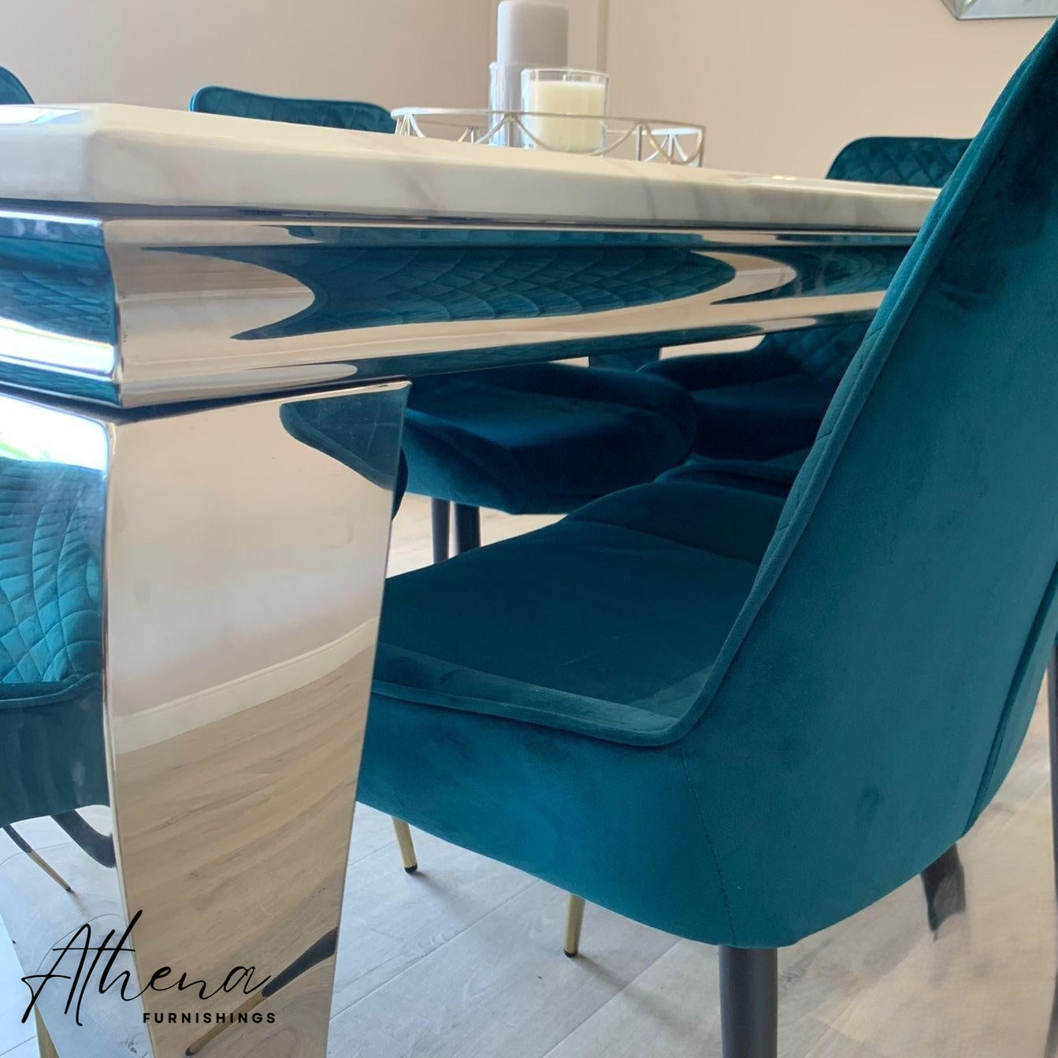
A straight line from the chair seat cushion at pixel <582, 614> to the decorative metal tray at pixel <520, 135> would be 0.65 meters long.
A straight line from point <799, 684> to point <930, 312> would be 0.27 meters long.
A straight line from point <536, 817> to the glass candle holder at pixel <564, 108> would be 0.88 meters long.
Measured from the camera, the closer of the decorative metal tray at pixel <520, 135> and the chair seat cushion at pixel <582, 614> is the chair seat cushion.
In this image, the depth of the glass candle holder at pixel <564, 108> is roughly 1.85 meters.
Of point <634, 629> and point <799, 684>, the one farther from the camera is point <634, 629>.
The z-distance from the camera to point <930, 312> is 1.11 meters.
